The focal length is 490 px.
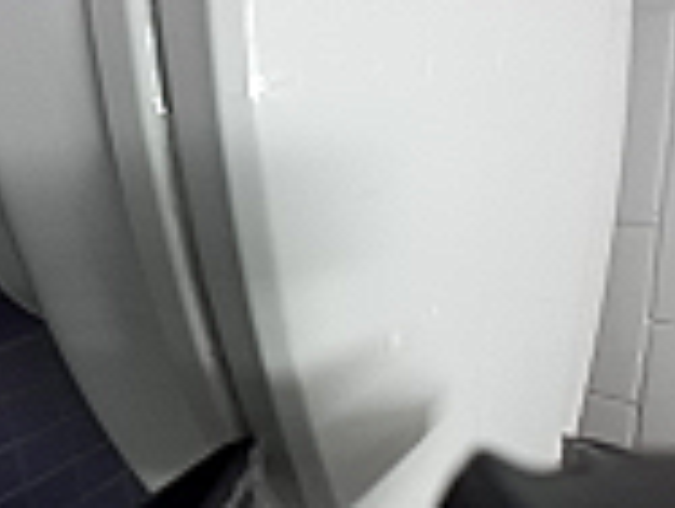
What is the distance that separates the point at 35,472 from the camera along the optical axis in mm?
498

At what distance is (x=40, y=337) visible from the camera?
497 mm

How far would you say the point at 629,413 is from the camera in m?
0.420

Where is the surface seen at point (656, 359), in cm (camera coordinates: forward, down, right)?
(40.6, 8.7, 26.2)

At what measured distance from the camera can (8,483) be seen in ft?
1.564

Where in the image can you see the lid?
[440, 202]

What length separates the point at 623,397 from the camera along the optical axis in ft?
1.381

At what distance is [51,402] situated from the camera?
0.508 metres

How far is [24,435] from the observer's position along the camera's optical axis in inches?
19.21

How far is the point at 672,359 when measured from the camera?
398mm
